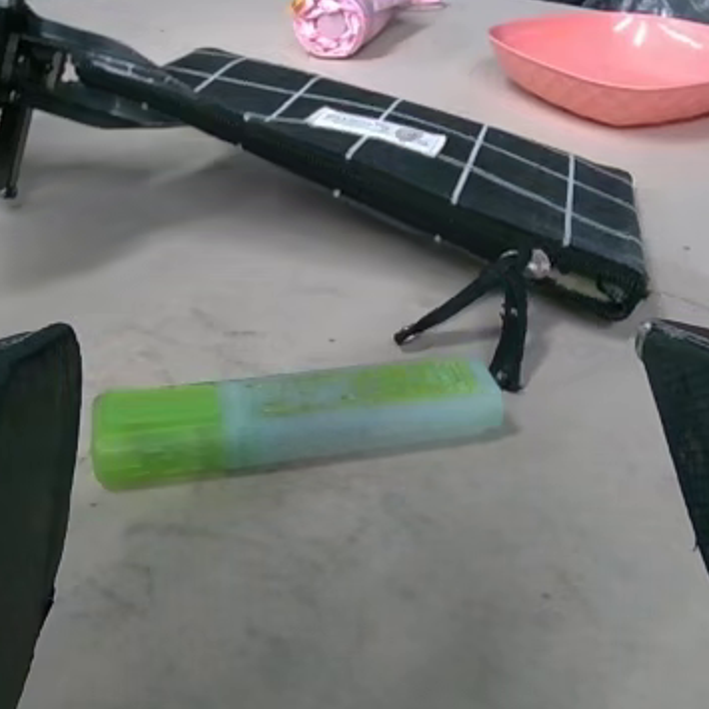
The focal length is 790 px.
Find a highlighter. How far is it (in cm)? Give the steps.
Position in the image: (298, 414)
Endpoints: (91, 443), (499, 392)
Size in the image = √((499 − 91)² + (443 − 392)²) = 411 px
True size ≈ 11.3 cm
Distance from the camera = focal length × true size / size in the image = 790 × 11.3 / 411 = 21.7 cm
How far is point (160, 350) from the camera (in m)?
0.265
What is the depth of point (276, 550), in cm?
19.4
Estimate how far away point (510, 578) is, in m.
0.184
